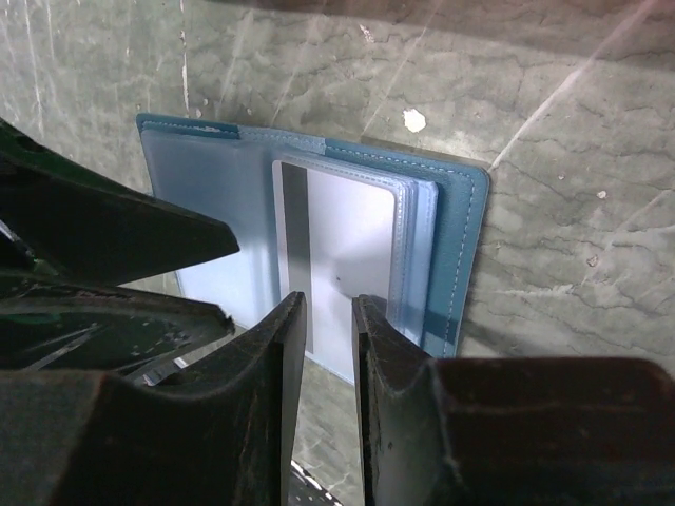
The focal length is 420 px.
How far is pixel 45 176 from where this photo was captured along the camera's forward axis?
143 mm

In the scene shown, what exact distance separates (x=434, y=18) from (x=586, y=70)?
0.042m

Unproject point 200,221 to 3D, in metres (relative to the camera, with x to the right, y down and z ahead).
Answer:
(-0.058, -0.011, 0.166)

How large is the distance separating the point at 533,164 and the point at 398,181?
0.122 ft

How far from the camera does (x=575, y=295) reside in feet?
0.378

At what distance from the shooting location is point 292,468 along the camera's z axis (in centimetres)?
26.5

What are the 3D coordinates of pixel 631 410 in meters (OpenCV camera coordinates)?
(0.022, 0.012, 0.031)

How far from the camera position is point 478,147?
0.117 m

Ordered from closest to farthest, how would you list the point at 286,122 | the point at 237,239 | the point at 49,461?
the point at 49,461, the point at 286,122, the point at 237,239

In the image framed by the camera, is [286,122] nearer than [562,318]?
No

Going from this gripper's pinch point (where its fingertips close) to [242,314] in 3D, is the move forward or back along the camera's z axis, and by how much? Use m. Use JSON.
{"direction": "forward", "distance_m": 0.052}

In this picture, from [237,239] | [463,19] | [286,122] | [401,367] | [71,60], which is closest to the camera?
[401,367]

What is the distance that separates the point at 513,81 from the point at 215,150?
0.115 metres

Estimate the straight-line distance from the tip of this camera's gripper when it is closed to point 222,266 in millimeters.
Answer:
73

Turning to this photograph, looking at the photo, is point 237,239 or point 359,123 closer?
point 359,123

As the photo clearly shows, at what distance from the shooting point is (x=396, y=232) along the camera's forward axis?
13.1 centimetres

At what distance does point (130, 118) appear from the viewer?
23.0 cm

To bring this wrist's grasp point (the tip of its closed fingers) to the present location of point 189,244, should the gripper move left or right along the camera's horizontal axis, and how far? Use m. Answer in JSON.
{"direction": "left", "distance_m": 0.061}

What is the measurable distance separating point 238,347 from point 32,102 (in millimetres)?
335

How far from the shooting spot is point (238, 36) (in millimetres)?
158

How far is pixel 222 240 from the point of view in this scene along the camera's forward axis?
0.173m

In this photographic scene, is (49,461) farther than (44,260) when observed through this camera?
No

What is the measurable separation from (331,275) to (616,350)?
0.304 ft

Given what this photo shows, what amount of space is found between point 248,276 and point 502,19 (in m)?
0.139

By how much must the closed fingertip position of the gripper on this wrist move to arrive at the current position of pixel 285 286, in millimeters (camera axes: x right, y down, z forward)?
(-23, -1, 28)

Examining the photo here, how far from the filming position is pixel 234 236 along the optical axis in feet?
0.574

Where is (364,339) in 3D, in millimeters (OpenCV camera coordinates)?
(4, 21, 98)
